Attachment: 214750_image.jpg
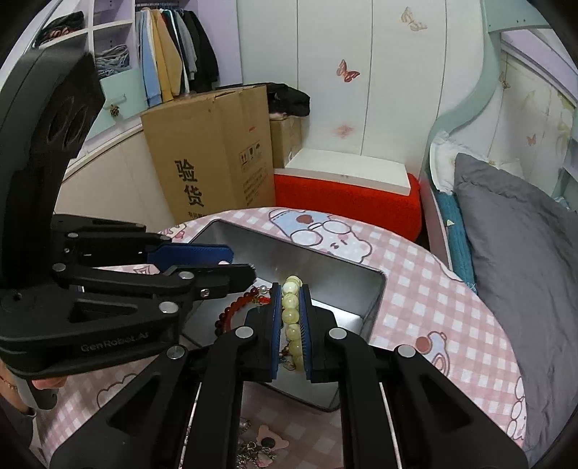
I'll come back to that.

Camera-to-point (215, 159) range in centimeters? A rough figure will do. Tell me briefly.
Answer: About 70 cm from the camera.
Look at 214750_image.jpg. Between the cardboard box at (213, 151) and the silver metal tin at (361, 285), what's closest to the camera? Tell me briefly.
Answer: The silver metal tin, by the look of it.
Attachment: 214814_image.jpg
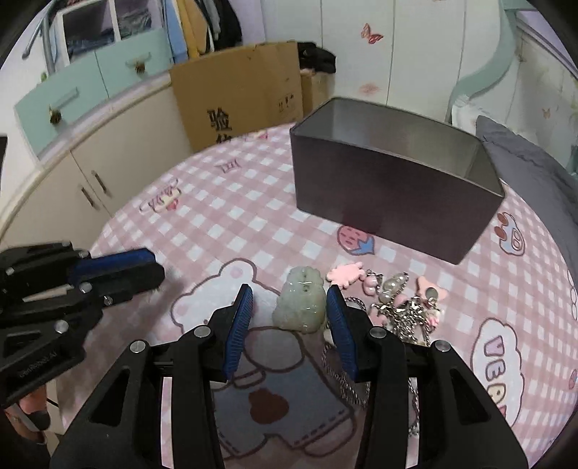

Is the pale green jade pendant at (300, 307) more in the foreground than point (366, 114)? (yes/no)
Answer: yes
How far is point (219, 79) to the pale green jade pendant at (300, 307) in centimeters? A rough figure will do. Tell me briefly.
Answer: Just about 80 cm.
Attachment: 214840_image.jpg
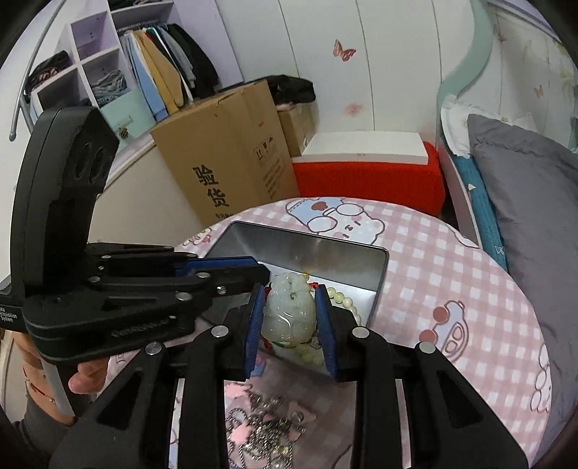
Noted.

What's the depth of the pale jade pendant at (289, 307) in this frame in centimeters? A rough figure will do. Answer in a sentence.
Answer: The depth is 12 cm.
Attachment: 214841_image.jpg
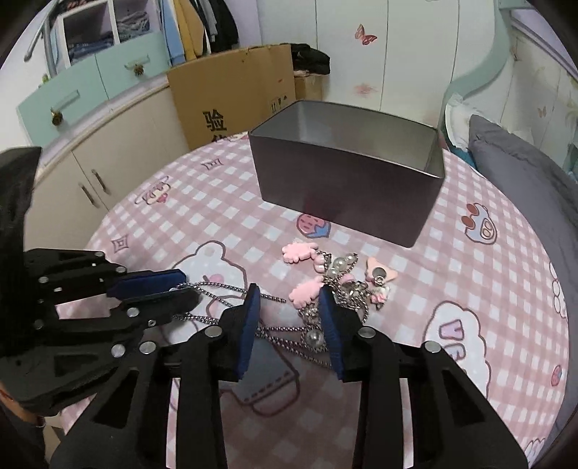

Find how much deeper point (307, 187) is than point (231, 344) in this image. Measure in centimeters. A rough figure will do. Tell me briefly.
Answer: Estimated 9 cm.
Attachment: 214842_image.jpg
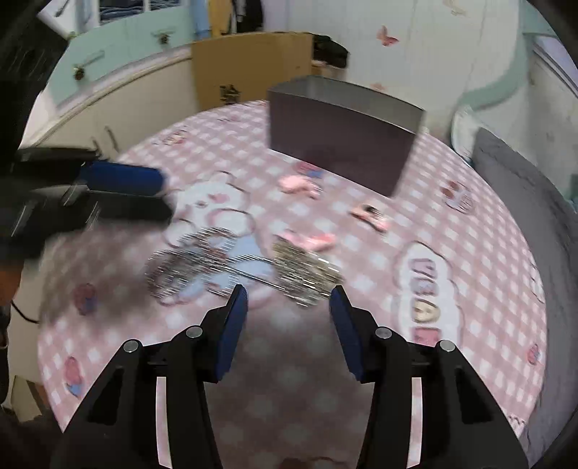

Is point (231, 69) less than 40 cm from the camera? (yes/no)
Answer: no
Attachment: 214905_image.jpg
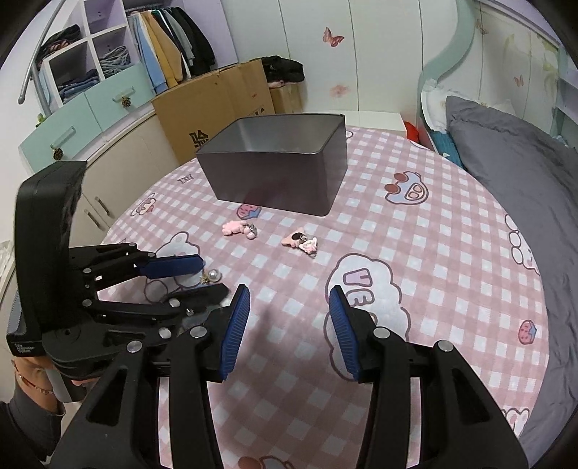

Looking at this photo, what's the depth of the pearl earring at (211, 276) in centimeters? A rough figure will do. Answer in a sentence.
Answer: It's 19 cm away.
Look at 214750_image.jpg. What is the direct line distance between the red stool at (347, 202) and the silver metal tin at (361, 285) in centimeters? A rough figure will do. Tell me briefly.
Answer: Around 93 cm, point to point.
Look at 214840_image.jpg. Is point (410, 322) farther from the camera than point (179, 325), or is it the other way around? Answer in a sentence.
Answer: My answer is point (410, 322).
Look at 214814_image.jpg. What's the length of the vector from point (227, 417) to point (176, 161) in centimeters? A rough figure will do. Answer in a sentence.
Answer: I'd say 103 cm.
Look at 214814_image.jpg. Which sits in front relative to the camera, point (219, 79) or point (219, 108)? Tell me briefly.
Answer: Should be point (219, 79).
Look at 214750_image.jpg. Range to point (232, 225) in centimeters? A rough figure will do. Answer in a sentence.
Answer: It's 18 cm away.
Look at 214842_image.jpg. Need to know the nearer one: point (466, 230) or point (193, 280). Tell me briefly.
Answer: Going with point (193, 280).
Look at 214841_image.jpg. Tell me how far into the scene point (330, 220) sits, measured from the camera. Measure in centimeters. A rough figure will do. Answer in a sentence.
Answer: It's about 18 cm away.
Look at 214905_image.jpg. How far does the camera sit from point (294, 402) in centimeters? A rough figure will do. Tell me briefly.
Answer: Estimated at 11 cm.
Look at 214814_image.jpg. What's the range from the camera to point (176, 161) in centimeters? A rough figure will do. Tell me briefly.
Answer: 89 cm from the camera.
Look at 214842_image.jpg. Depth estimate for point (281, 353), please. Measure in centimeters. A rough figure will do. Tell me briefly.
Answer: 11 cm from the camera.
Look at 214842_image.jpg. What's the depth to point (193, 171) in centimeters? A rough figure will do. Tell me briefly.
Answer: About 20 cm from the camera.
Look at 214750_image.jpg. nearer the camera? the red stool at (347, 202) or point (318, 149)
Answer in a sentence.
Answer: The red stool at (347, 202) is the nearer one.
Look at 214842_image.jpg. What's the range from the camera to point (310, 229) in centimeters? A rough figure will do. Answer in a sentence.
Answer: I'd say 16 cm.
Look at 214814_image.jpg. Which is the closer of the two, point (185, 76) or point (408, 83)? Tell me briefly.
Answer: point (185, 76)
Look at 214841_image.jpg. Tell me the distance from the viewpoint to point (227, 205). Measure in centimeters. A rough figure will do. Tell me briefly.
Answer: Maybe 20 cm.
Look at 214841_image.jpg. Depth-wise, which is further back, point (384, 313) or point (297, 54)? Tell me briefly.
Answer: Farther: point (297, 54)
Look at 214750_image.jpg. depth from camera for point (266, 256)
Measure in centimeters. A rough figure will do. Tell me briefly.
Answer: 18 cm or so.
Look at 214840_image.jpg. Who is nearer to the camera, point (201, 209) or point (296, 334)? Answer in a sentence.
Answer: Point (296, 334) sits closer.
